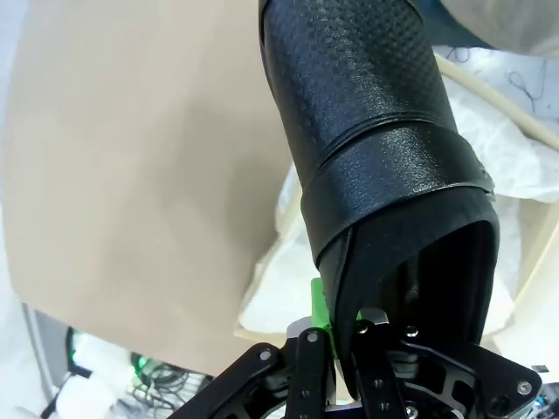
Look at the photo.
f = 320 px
How far into the scene is point (284, 145), counting from the camera? 37.9 centimeters
How far into the scene is the black shoe @ (375, 131), counting from the camera? 9.3 centimeters
farther from camera: point (146, 165) or point (19, 341)? point (19, 341)
Compute the depth of point (248, 275) in camera coordinates. 44.6 centimeters
please estimate depth for point (278, 148) 38.0 centimeters
Quick one: depth of point (319, 53)? 10.2 centimeters
Does point (352, 178) fall at a range of less than 7 centimeters from the camera? no
